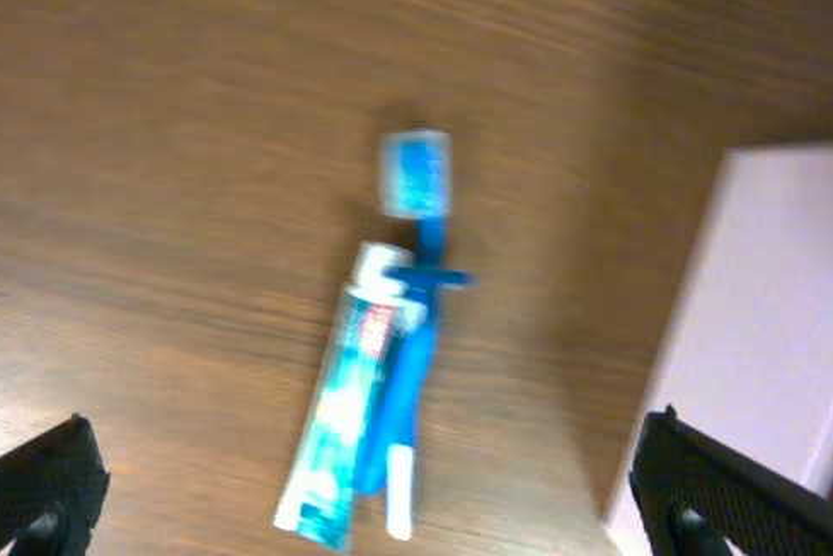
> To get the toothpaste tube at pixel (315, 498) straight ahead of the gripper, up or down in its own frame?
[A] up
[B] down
[B] down
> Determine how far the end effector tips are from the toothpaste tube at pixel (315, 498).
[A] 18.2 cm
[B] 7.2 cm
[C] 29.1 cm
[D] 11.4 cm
[A] 18.2 cm
